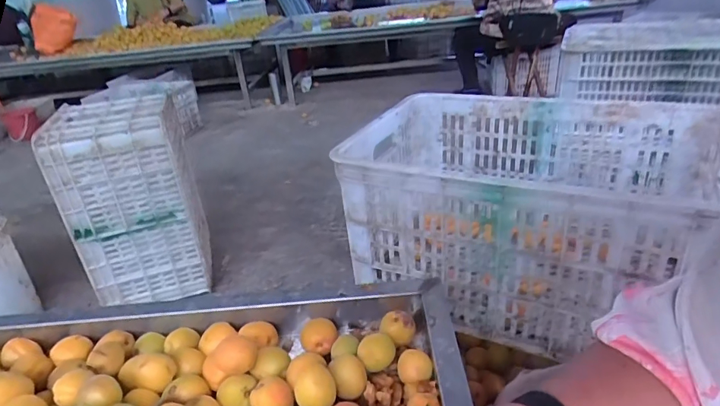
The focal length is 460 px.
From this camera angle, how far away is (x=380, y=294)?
553 mm

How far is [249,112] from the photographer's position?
2.398m

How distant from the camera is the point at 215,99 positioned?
2.482m

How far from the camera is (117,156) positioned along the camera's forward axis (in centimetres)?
99.2

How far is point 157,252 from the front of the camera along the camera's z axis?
3.764ft

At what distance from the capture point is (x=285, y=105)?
2.469 meters

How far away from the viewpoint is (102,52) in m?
2.360

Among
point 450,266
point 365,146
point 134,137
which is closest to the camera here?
point 450,266

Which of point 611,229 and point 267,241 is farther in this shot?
point 267,241

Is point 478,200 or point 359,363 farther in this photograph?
point 478,200

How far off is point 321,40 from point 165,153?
1346 millimetres

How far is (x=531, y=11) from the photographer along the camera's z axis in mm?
1970

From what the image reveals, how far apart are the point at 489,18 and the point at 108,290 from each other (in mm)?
1834

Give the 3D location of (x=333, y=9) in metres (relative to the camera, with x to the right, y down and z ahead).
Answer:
(-0.125, -0.921, 2.181)

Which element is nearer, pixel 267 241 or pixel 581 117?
pixel 581 117

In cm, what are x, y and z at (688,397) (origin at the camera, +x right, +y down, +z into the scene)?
(20.1, 11.8, 27.9)

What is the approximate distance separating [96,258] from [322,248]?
614 mm

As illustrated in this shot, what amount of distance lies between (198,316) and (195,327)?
0.017 meters

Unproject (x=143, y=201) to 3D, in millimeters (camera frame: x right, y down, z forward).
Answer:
(-505, -4, 1070)

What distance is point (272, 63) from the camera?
240.5cm

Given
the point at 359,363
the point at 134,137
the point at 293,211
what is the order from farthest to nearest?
1. the point at 293,211
2. the point at 134,137
3. the point at 359,363

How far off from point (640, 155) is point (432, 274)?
428 mm

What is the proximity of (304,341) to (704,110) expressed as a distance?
70.1 cm
